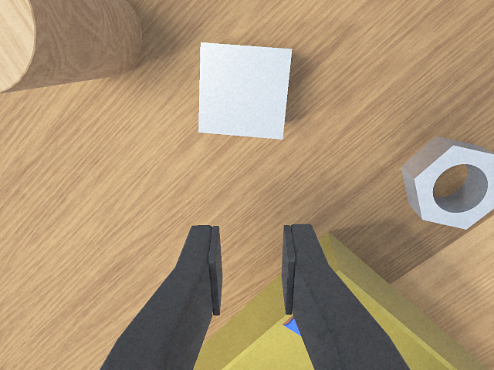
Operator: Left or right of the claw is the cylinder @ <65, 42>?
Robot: The cylinder @ <65, 42> lies to the gripper's left.
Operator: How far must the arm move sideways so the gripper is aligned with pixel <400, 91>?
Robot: I need to move sideways to line up with pixel <400, 91>, and the move is 7.4 cm to the right.
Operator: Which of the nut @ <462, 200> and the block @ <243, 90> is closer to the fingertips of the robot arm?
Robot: Out of the nut @ <462, 200> and the block @ <243, 90>, the TCP is closer to the block.
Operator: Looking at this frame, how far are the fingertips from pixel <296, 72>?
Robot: The distance separating pixel <296, 72> from the fingertips is 10.3 cm.
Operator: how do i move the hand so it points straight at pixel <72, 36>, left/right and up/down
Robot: Before approaching pixel <72, 36>, the arm must first move 5.9 cm to the left and 5.8 cm up.
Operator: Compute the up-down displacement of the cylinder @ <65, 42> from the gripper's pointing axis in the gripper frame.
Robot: Measured in the wrist cam image, the cylinder @ <65, 42>'s vertical distance from the end effector's aim line is 5.7 cm up.
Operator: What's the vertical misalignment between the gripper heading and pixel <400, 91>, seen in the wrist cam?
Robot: In end-effector coordinates, the vertical delta from the gripper's pointing axis to pixel <400, 91> is 2.5 cm up.
